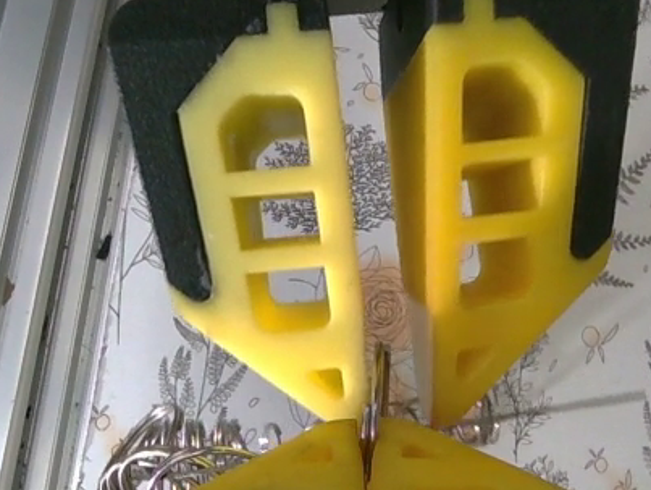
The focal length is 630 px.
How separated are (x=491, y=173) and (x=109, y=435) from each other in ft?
0.692

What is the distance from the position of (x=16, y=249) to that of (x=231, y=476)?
0.226 m

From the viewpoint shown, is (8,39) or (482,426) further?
(8,39)

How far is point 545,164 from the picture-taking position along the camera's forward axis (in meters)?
0.083

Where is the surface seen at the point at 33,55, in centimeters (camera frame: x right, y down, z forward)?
(-13.0, -8.4, 28.2)

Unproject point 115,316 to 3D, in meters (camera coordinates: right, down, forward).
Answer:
(-0.085, 0.029, 0.262)

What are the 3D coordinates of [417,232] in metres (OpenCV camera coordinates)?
(0.014, -0.002, 0.093)

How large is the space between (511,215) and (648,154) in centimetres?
23.8

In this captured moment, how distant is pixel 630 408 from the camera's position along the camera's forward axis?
0.862ft

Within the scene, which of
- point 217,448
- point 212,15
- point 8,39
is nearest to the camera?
point 212,15

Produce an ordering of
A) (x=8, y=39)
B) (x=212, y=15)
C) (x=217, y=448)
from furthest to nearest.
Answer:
(x=8, y=39) → (x=217, y=448) → (x=212, y=15)

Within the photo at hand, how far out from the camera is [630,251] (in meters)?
0.275

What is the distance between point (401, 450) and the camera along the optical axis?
0.269 feet

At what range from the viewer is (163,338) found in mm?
262

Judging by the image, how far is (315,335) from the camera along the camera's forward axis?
89 mm

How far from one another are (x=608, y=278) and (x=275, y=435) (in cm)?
15.7

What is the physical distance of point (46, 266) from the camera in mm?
268

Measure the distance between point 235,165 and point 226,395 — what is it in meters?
0.190

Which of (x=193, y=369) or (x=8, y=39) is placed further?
(x=8, y=39)

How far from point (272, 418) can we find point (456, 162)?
196 millimetres

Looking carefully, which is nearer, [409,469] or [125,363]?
[409,469]

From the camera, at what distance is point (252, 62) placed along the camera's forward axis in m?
0.076

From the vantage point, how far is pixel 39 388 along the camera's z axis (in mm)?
259
